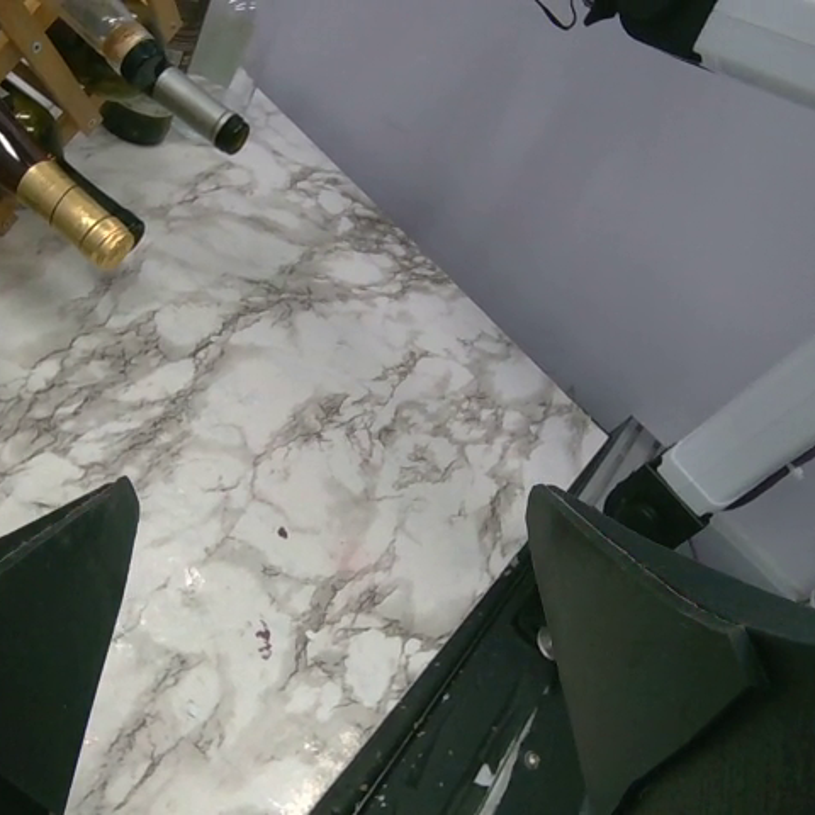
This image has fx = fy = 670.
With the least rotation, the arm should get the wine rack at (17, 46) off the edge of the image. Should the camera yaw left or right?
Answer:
Right.
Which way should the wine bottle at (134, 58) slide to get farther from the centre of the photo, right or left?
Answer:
Left.
